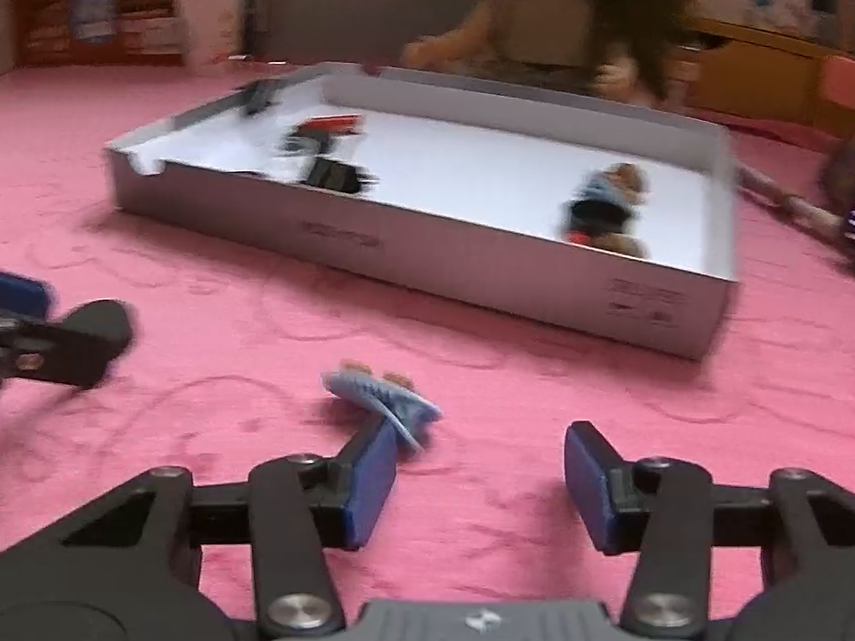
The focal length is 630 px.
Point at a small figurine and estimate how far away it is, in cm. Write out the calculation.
Position in the image: (601, 213)
Edge pixels: (569, 210), (634, 210)
Size in pixels = 634 - 569 = 65 px
True size ≈ 3.4 cm
Distance from the camera = focal length · true size / size in pixels = 630 · 3.4 / 65 = 33.0 cm
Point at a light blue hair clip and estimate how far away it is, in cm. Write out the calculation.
Position in the image: (349, 376)
Edge pixels: (338, 368), (426, 428)
Size in pixels = √((426 - 338)² + (428 - 368)²) = 107 px
True size ≈ 3.1 cm
Distance from the camera = focal length · true size / size in pixels = 630 · 3.1 / 107 = 18.3 cm
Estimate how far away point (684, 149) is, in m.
0.403
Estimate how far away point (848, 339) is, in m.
0.243
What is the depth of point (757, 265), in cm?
29.5
